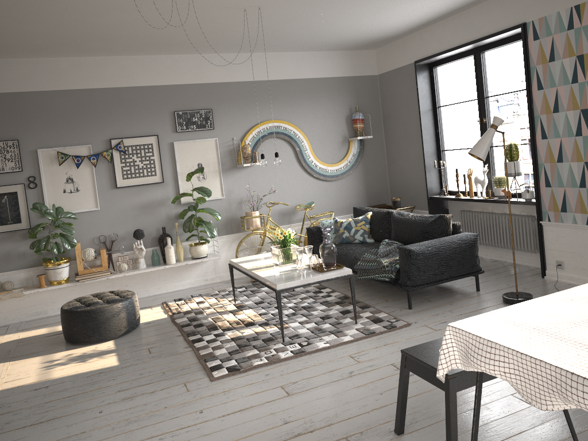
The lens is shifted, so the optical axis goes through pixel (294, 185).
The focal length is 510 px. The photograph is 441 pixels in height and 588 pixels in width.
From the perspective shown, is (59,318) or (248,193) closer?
(59,318)

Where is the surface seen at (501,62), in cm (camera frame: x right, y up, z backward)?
(1824, 1083, -4476)

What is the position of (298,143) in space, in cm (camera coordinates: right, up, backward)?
(7, 59, -715)

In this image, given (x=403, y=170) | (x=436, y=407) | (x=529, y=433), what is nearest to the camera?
(x=529, y=433)

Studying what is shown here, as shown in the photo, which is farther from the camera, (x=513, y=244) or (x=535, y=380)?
(x=513, y=244)

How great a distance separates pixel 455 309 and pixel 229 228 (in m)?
3.25

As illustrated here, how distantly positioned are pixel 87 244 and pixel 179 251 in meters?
1.09

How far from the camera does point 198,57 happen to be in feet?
21.7

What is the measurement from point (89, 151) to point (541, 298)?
5.30 meters

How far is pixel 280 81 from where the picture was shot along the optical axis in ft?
23.2

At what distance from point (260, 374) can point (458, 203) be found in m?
4.12

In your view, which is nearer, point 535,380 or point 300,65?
point 535,380

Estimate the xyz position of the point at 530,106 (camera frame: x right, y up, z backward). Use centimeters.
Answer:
(241, 81, -518)

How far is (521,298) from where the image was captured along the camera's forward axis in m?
4.54

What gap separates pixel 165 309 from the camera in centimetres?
565

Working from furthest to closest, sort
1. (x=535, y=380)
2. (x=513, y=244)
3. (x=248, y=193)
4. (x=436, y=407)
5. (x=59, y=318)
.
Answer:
(x=248, y=193)
(x=59, y=318)
(x=513, y=244)
(x=436, y=407)
(x=535, y=380)

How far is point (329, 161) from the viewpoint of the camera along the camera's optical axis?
291 inches

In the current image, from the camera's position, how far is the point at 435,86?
269 inches

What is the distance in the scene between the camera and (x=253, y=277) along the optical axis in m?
4.72

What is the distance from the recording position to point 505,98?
147 ft

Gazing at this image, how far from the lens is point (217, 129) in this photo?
673 centimetres

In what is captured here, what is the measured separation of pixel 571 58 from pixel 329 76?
11.1 feet

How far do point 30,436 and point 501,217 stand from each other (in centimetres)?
514
